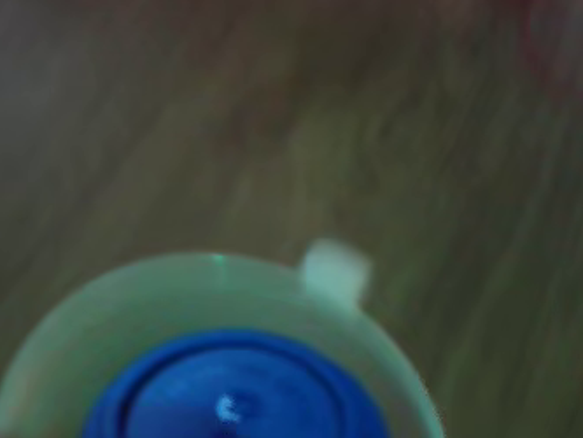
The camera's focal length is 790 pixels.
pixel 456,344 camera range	0.25 m
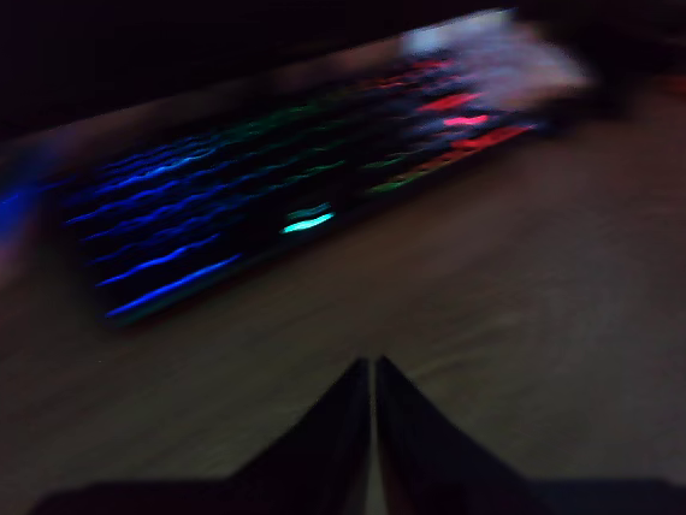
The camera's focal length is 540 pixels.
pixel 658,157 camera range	0.46 m
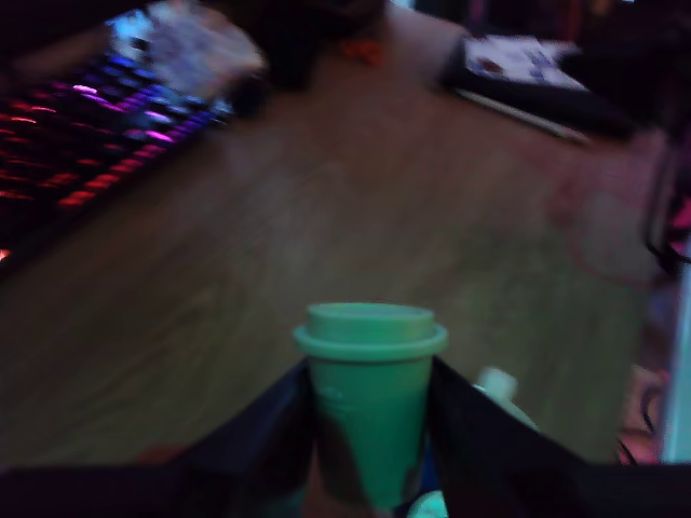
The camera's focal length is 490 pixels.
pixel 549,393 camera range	0.32 m
